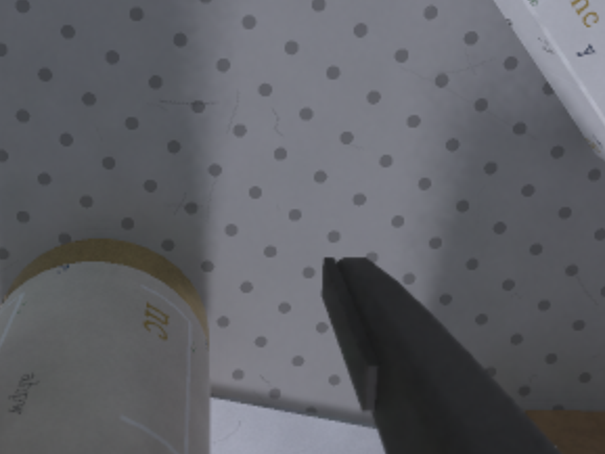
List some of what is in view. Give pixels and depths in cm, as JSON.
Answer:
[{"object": "bottle", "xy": [74, 425], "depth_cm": 14.4}]

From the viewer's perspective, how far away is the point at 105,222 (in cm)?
22.0

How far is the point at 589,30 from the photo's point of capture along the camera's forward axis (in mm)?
187

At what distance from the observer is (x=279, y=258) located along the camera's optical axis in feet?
0.753

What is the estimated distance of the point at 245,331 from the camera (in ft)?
0.777

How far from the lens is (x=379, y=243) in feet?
0.758

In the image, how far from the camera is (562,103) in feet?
0.728

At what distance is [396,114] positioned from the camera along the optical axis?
218 millimetres

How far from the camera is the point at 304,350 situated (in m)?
0.241

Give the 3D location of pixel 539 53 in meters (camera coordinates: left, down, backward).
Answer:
(-0.056, -0.041, -0.205)
